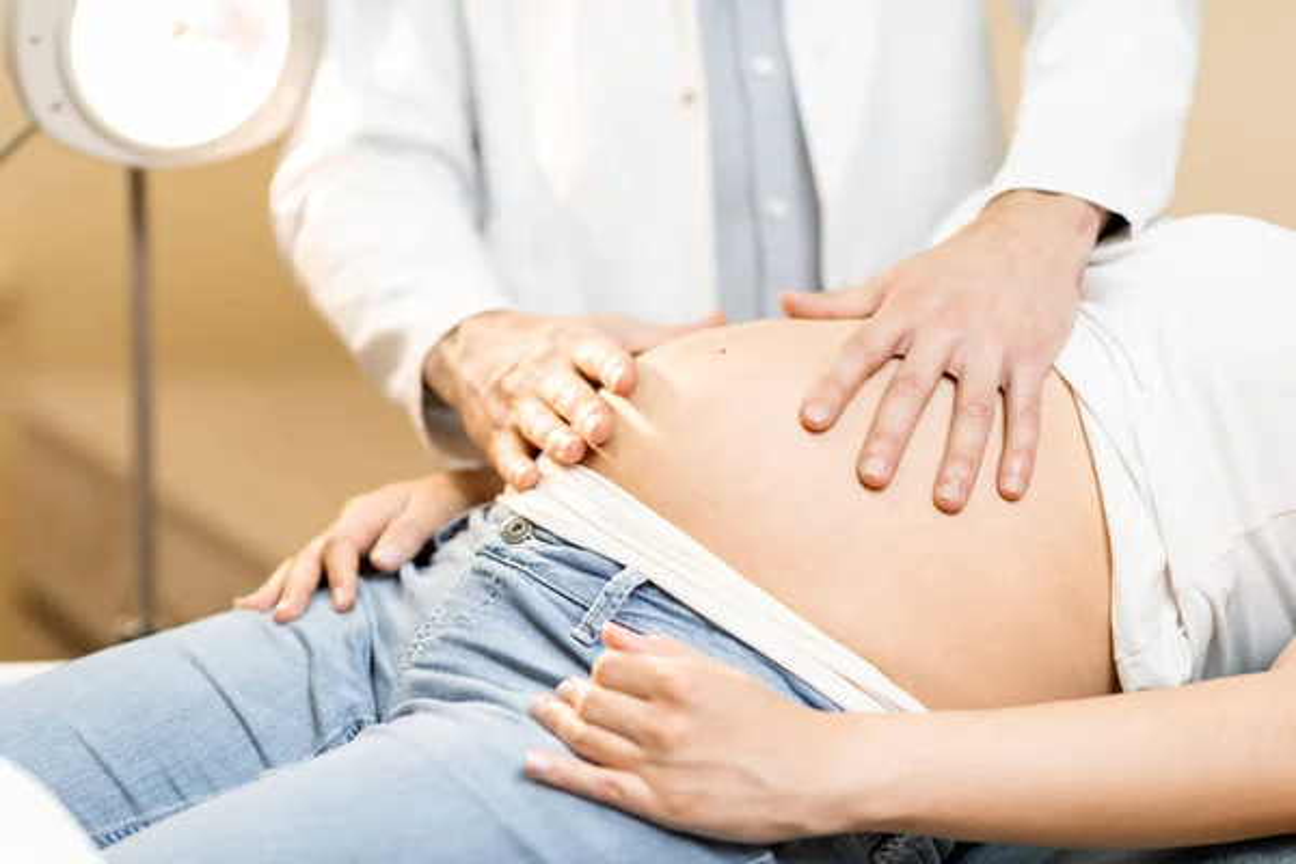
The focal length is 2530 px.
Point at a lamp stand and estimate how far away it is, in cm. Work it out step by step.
Pixel: (143, 402)
Endpoints: (139, 169), (143, 636)
Apparent span = sqrt((143 - 139)^2 + (636 - 169)^2) = 467 px
True span: about 34.0 cm
Distance from the camera = focal length * true span / apparent span = 2530 * 34.0 / 467 = 184.2 cm
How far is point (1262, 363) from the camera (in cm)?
124.3
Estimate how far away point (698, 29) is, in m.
1.554
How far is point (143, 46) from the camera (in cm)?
150.1
